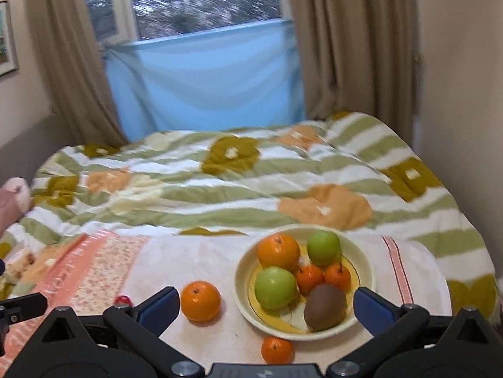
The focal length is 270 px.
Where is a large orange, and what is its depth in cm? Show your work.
Location: (200, 297)
Edge pixels: (200, 280), (200, 322)
Apparent span = 322 - 280 = 42 px
True span ≈ 5.6 cm
Distance = focal length * true span / apparent span = 270 * 5.6 / 42 = 36.0 cm
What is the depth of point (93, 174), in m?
1.06
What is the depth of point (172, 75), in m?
1.34
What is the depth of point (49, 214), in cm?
86.0
